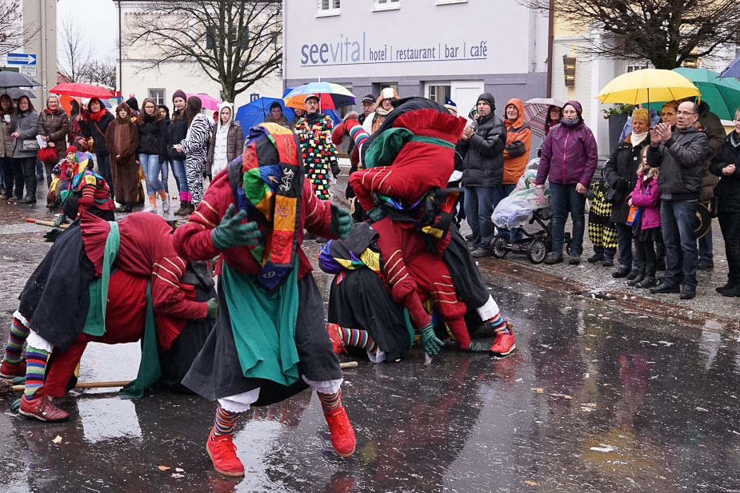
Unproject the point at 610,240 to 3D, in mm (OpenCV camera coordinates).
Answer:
(2730, -72, 11895)

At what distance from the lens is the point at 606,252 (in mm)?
12106

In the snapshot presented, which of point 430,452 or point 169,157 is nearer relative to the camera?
point 430,452

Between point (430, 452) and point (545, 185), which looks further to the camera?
point (545, 185)

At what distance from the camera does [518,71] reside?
81.3 ft

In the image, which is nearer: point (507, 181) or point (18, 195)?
point (507, 181)

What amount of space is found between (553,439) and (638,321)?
3.72 meters

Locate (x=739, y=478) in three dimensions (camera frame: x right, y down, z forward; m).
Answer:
(1.89, 1.19, 5.37)

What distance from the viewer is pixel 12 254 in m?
12.5

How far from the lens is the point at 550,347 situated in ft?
27.3

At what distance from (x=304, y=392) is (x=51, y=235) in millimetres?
1963

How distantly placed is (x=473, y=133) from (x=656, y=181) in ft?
8.94

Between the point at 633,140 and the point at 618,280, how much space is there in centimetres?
150

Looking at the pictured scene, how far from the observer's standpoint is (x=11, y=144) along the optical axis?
59.6 ft

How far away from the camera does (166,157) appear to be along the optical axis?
1717 centimetres

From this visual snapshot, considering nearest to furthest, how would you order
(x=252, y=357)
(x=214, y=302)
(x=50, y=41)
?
(x=252, y=357) < (x=214, y=302) < (x=50, y=41)

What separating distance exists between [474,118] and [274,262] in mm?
8414

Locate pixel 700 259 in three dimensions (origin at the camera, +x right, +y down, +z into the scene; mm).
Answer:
(3748, 145, 11915)

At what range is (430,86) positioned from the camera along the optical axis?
27853 mm

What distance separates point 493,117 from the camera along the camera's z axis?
12550 mm

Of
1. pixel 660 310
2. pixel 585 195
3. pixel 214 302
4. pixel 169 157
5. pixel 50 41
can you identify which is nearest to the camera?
pixel 214 302

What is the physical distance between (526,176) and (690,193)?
134 inches

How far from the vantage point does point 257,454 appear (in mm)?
5613
